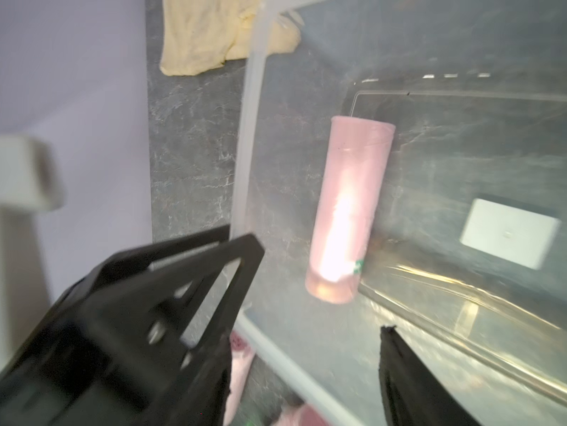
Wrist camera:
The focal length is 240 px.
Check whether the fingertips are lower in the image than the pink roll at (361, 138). yes
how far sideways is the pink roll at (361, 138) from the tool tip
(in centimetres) 3.5 centimetres right
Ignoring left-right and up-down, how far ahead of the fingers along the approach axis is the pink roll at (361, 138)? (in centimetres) 8.5 centimetres
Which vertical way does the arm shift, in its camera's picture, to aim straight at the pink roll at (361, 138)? up
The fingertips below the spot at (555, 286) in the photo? yes
